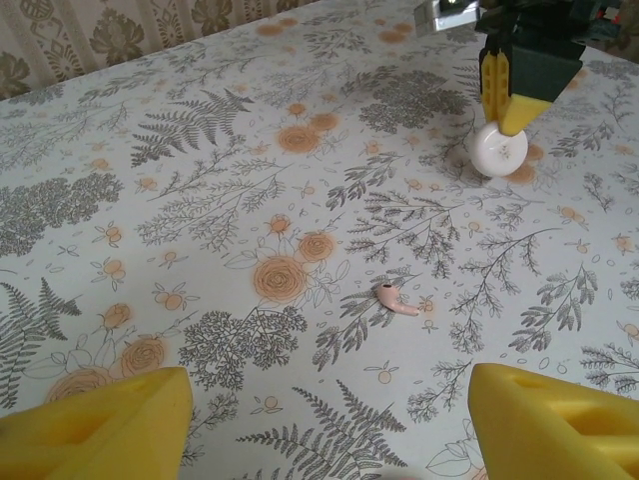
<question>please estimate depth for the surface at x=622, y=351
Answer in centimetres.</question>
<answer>Roughly 26.6 cm</answer>
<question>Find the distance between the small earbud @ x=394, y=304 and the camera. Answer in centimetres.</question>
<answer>Roughly 27.7 cm</answer>
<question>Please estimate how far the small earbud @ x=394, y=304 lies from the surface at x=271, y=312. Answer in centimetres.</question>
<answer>Roughly 8.8 cm</answer>
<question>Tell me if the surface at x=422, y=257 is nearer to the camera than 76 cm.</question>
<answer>Yep</answer>
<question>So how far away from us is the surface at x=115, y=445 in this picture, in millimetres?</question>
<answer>Roughly 62 mm</answer>
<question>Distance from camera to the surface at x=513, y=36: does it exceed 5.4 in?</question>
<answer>Yep</answer>
